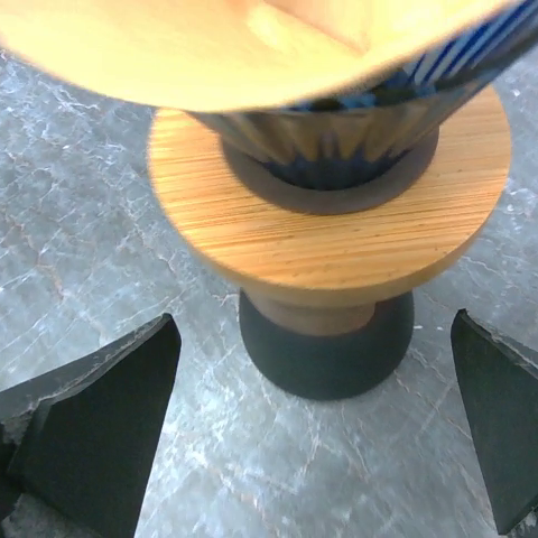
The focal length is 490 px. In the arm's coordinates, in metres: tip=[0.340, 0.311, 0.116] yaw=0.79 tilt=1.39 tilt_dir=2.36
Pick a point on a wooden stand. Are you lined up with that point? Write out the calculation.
Wooden stand: at (326, 271)
Spot straight below the gripper: (314, 325)
Error right in the image ≈ 0.004 m
Error up in the image ≈ -0.004 m
Image right, in the arm's axes = (cos(yaw), sin(yaw)) = (cos(0.79), sin(0.79)) = (0.704, 0.710)
Image up, in the arm's axes = (-sin(yaw), cos(yaw)) = (-0.710, 0.704)
Move = error right × image right + error up × image up = 0.004 × (0.704, 0.710) + (-0.004) × (-0.710, 0.704) = (0.006, 0.000) m
Goal = tip + move = (0.340, 0.311) + (0.006, 0.000) = (0.346, 0.311) m
Distance to move = √(0.006² + 0.000²) = 0.006 m
Lined up (within 0.02 m)? 0.006 < 0.02, so yes
